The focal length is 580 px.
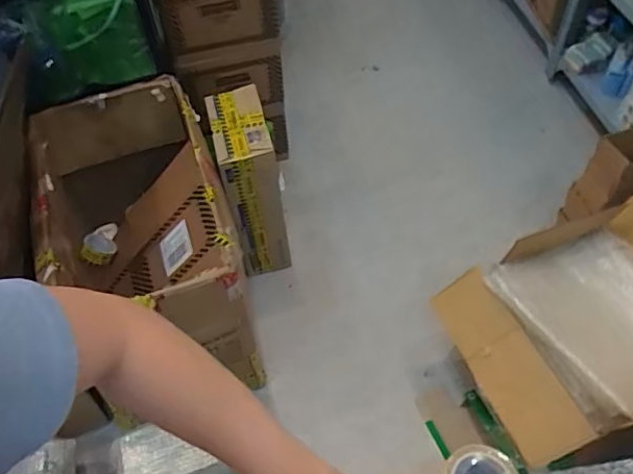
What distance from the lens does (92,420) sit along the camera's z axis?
149.9cm

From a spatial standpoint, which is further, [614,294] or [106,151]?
[106,151]

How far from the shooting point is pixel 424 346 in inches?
59.47

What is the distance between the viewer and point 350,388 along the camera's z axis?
152.3 centimetres

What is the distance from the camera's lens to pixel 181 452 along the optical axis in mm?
1240

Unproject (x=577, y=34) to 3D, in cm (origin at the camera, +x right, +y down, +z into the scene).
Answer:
(90.7, -70.6, 207.7)

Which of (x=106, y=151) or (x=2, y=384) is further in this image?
(x=106, y=151)

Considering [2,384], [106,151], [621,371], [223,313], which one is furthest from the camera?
[106,151]

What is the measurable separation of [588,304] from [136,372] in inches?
46.16

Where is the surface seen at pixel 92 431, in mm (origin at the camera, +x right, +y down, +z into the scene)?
(-565, 491, 1440)

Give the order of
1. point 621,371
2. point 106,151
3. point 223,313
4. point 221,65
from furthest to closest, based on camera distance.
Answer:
point 221,65 > point 106,151 > point 621,371 > point 223,313

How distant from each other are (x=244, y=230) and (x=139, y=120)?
40.0 cm

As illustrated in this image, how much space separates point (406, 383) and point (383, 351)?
0.324 feet

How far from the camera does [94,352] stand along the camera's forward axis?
1.372 feet

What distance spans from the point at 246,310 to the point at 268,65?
813 millimetres

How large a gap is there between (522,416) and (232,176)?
2.725 ft

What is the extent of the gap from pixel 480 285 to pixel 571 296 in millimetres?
200

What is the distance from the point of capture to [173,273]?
134.6cm

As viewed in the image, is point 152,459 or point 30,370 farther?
point 152,459

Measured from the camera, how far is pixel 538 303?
4.418 feet

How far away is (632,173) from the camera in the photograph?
1393mm

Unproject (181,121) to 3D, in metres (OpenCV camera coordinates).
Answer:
(-0.329, -0.283, 1.407)

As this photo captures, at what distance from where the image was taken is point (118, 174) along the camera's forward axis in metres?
1.600
